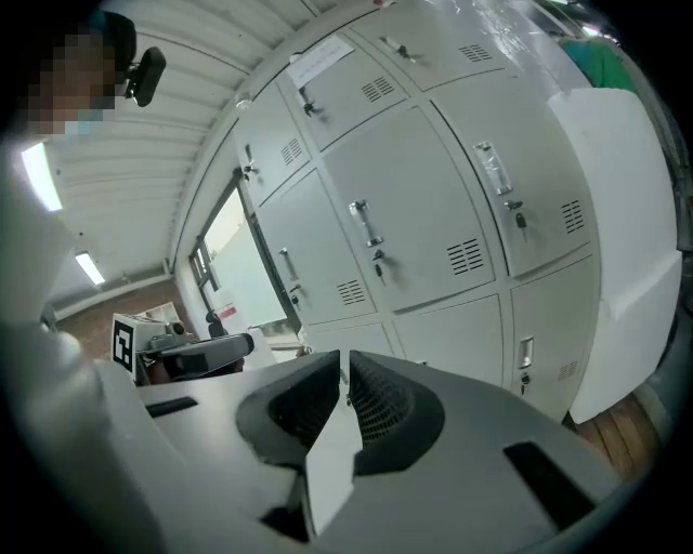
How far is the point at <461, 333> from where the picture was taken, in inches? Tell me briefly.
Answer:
Looking through the camera, the point at <461, 333> is about 12.9 in away.
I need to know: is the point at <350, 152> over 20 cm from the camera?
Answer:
Yes.
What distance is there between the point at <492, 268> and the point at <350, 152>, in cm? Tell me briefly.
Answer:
The point at <492, 268> and the point at <350, 152> sit about 41.1 cm from each other.
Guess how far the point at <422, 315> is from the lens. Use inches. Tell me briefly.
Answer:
In camera coordinates, the point at <422, 315> has a depth of 14.3 in.
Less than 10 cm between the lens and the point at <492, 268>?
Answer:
No.
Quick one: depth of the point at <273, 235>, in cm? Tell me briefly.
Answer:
Seen from the camera, the point at <273, 235> lies at a depth of 53.2 cm.
